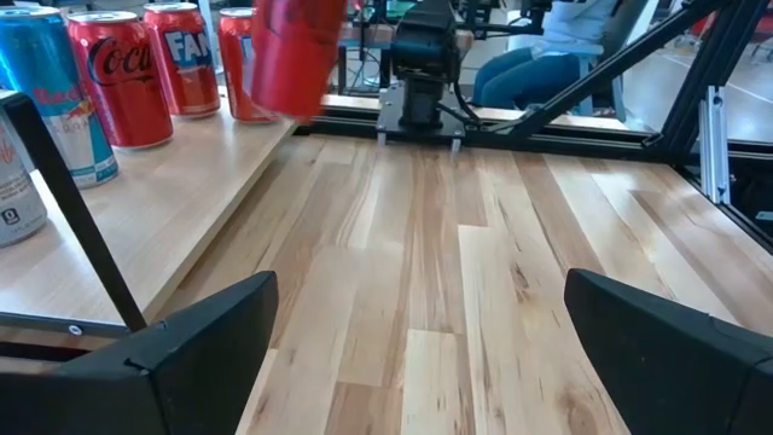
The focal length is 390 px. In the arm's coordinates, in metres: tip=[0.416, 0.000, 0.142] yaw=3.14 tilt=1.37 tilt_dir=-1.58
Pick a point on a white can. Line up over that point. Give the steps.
White can: pixel (22, 209)
Going straight down, the gripper lands: below the picture
Gap right in the picture ~ -0.263 m
Gap up in the picture ~ 0.152 m
Picture right, in the arm's axes = (cos(yaw), sin(yaw)) = (cos(3.14), sin(3.14)) = (-1.000, 0.002)
Picture up, in the arm's axes = (-sin(yaw), cos(yaw)) = (-0.002, -1.000)
Move = gap right * picture right + gap up * picture up = -0.263 * (-1.000, 0.002) + 0.152 * (-0.002, -1.000) = (0.263, -0.153) m
Target = tip + move = (0.416, 0.000) + (0.263, -0.153) = (0.679, -0.153) m
Distance to move = sqrt(0.263**2 + (-0.153)**2) = 0.304 m
Already lined up (within 0.02 m)? 0.304 >= 0.02, so no
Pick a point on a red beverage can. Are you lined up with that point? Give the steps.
Red beverage can: pixel (234, 34)
Going straight down, the gripper lands: below the picture
Gap right in the picture ~ -0.178 m
Gap up in the picture ~ 0.374 m
Picture right, in the arm's axes = (cos(yaw), sin(yaw)) = (cos(3.14), sin(3.14)) = (-1.000, 0.002)
Picture up, in the arm's axes = (-sin(yaw), cos(yaw)) = (-0.002, -1.000)
Move = gap right * picture right + gap up * picture up = -0.178 * (-1.000, 0.002) + 0.374 * (-0.002, -1.000) = (0.177, -0.374) m
Target = tip + move = (0.416, 0.000) + (0.177, -0.374) = (0.593, -0.374) m
Distance to move = sqrt(0.177**2 + (-0.374)**2) = 0.414 m
Lined up (within 0.02 m)? 0.414 >= 0.02, so no
